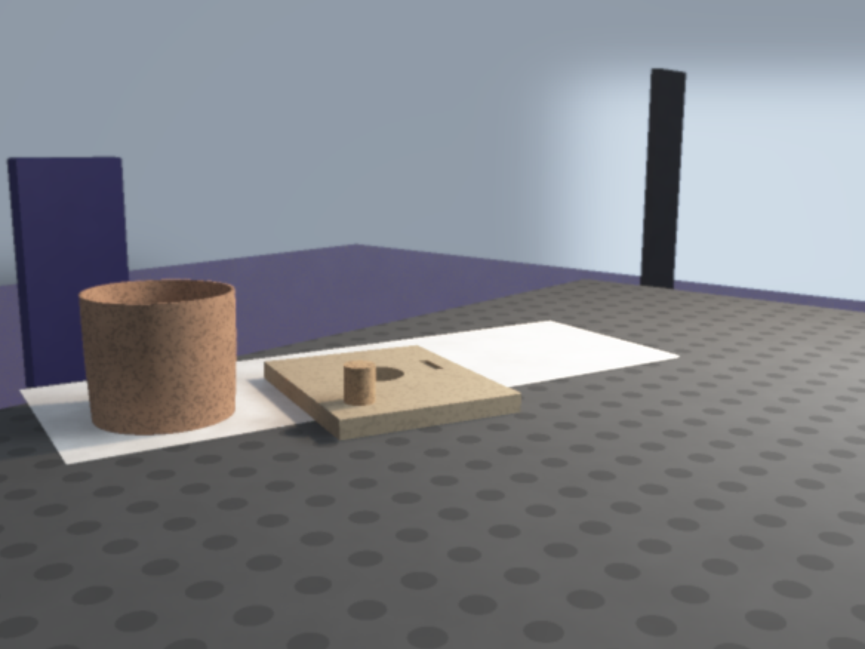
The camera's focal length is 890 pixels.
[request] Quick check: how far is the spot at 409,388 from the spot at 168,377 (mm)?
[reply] Roughly 194 millimetres.
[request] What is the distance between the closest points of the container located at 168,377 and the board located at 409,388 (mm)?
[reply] Roughly 46 millimetres.
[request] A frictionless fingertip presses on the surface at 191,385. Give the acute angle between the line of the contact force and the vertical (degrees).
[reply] Roughly 88 deg.
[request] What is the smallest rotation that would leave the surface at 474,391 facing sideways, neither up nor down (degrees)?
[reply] Roughly 89 deg.
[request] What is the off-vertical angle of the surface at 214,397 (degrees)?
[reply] Roughly 3 deg.
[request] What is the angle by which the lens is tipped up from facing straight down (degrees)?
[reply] Roughly 78 deg.
